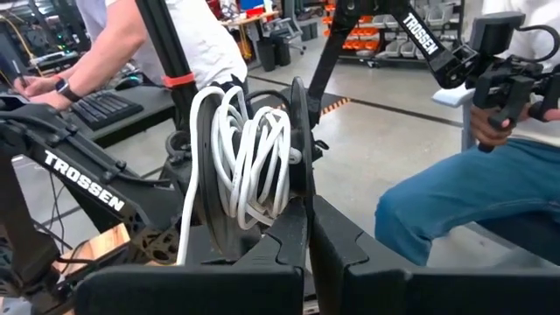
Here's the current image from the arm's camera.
the spot at pixel (x=427, y=80) camera depth ... 2.75 meters
the spot at pixel (x=506, y=86) / the spot at pixel (x=236, y=184) distance ... 0.47 meters
the spot at pixel (x=267, y=37) depth estimate ... 4.14 meters
sensor-to-spot at pixel (x=506, y=86) distance ... 0.41 meters
depth at the spot at pixel (x=31, y=40) ... 2.80 meters
depth offset the spot at pixel (x=278, y=65) relative to the spot at pixel (x=236, y=184) ... 4.17 meters
range the spot at pixel (x=376, y=170) to the spot at pixel (x=427, y=80) ... 1.52 meters
